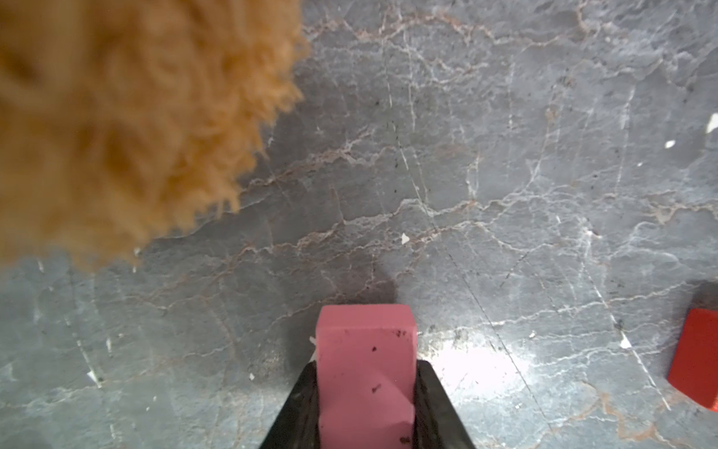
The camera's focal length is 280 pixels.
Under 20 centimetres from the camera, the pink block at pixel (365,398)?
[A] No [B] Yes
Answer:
B
